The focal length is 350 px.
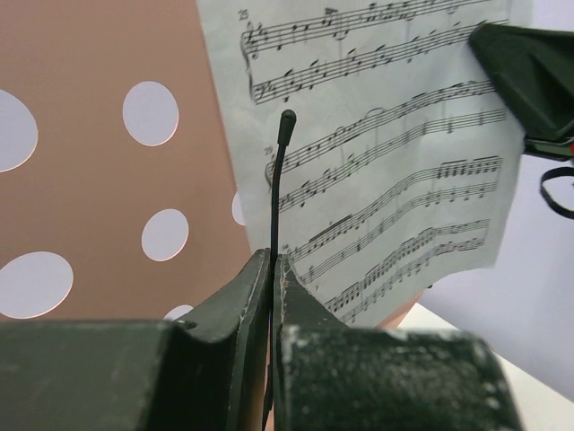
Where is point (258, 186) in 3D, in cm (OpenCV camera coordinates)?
(-1.4, -1.7, 18.3)

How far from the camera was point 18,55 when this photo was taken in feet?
0.337

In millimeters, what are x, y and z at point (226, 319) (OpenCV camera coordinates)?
(-13, 22, 79)

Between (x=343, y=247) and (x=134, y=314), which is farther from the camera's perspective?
(x=343, y=247)

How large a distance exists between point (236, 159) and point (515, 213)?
2.615ft

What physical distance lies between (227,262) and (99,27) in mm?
113

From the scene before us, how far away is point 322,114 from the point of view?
0.185 meters

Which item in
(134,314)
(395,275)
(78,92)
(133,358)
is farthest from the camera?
(395,275)

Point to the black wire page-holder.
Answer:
[275, 184]

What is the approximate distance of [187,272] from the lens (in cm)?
16.6

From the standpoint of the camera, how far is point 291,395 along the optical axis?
0.098 feet

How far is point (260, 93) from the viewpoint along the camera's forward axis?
16.7cm

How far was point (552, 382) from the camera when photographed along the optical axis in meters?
0.775

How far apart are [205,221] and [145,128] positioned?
5.0 centimetres

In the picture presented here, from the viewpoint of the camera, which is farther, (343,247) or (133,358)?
(343,247)

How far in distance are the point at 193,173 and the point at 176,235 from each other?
28 millimetres

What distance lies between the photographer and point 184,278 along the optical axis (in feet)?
0.542

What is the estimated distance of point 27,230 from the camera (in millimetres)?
115
